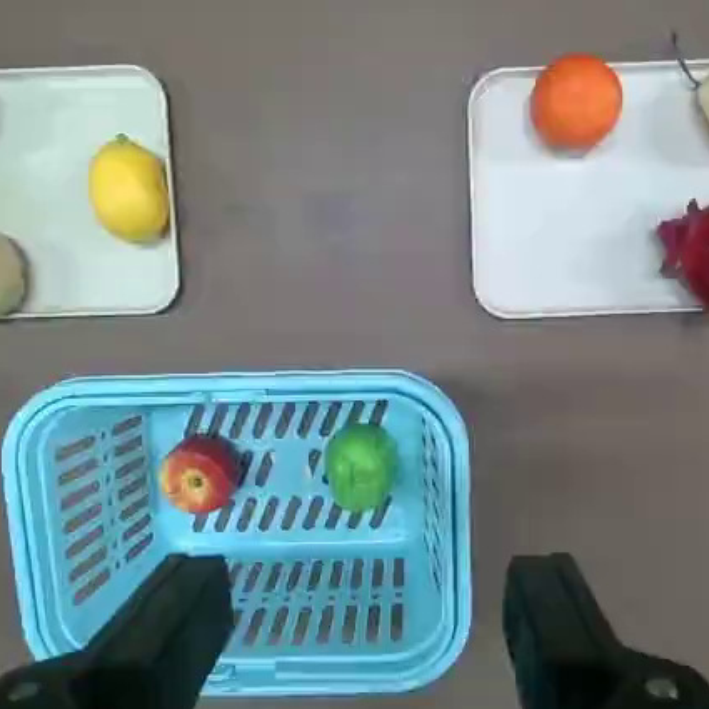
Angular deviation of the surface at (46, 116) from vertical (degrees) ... 90
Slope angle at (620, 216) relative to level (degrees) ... 0
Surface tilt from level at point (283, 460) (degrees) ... 1
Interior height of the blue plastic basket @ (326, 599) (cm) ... 17.4
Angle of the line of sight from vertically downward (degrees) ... 9
